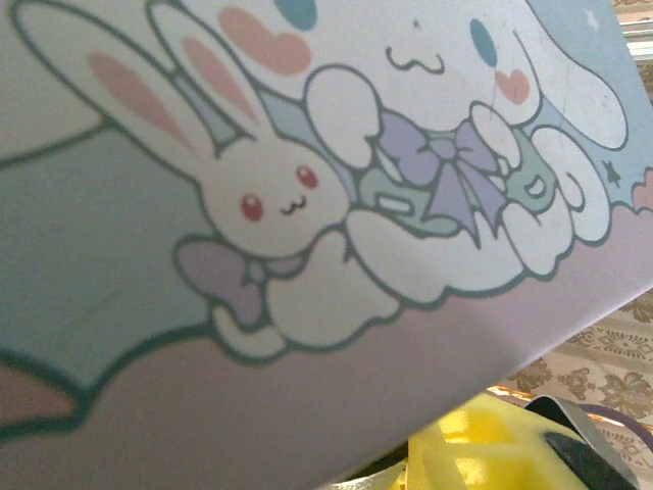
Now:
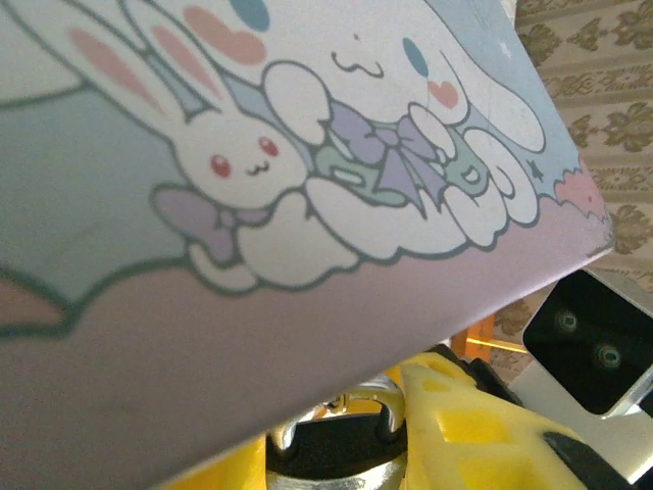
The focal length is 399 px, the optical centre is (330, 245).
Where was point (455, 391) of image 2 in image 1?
moved
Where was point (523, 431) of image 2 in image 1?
on the gripper
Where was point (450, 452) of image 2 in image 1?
on the gripper
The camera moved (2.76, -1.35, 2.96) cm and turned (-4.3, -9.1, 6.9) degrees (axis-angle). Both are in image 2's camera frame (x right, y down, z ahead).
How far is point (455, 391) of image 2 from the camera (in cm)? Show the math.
In image 1: it moved, so can't triangulate
Estimated depth ≈ 7.7 cm
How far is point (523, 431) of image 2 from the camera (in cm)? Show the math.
In image 1: it moves with the camera, so can't triangulate
Estimated depth ≈ 6.3 cm
